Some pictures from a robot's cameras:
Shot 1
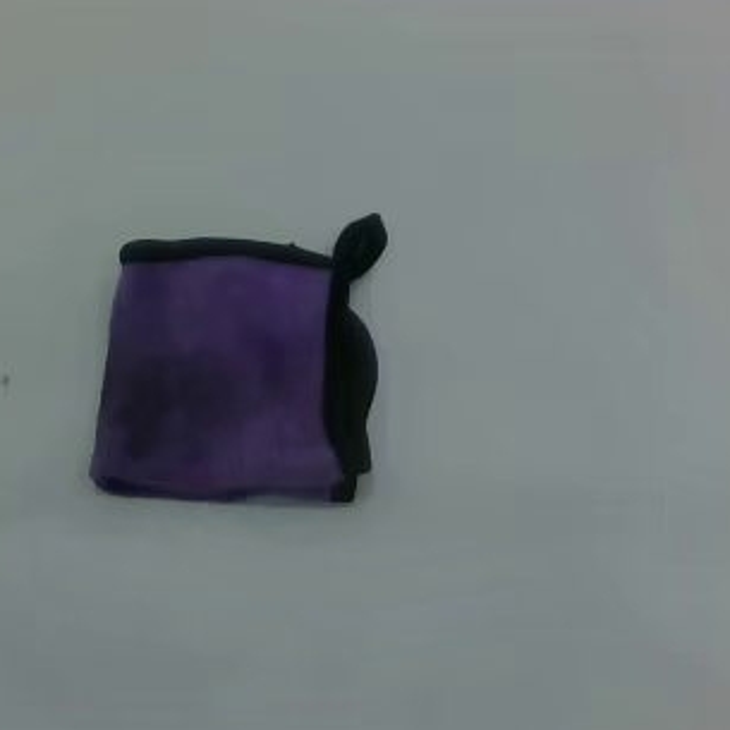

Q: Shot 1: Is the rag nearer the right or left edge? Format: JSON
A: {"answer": "left"}
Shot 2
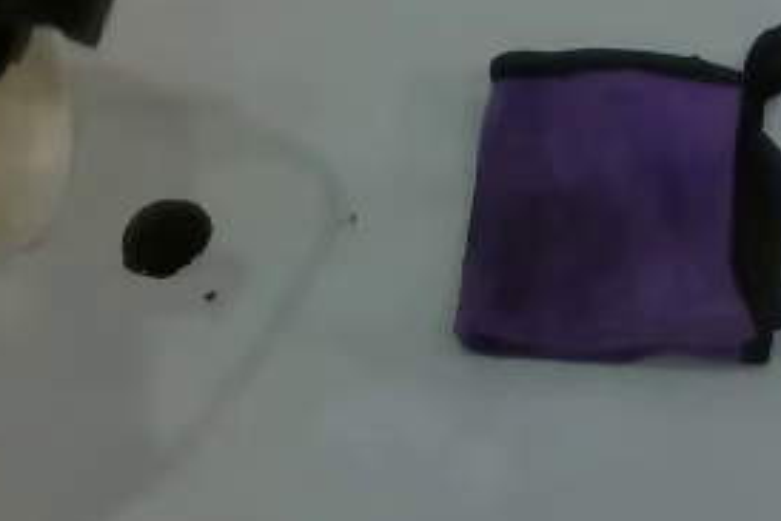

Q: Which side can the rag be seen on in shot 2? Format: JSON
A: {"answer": "right"}
